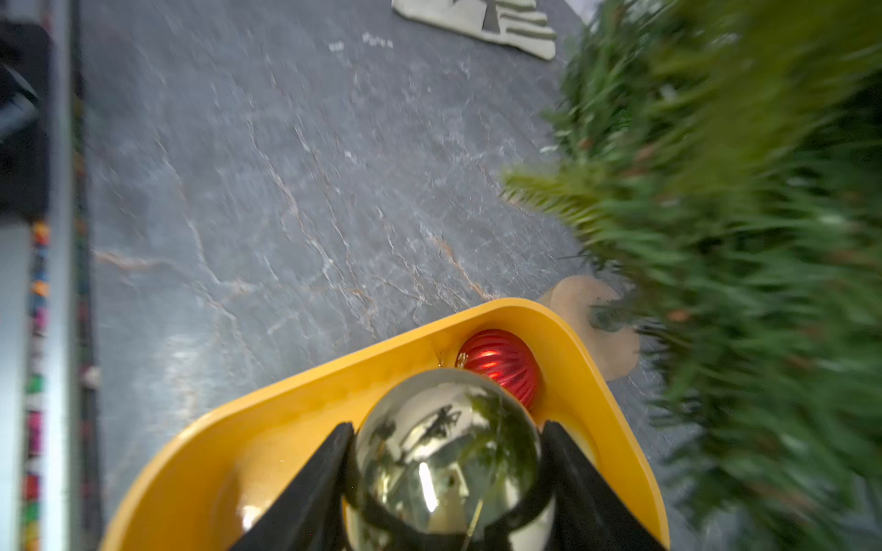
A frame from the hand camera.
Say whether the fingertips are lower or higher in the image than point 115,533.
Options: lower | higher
higher
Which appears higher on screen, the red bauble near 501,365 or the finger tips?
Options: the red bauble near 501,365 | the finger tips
the red bauble near 501,365
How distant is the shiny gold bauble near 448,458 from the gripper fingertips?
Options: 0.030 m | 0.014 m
0.030 m
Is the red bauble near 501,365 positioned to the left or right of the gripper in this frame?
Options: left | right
right
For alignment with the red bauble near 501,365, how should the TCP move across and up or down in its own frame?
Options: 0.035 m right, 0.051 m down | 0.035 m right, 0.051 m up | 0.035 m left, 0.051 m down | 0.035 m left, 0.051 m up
0.035 m right, 0.051 m down
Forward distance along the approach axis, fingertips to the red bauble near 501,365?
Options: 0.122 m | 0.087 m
0.087 m
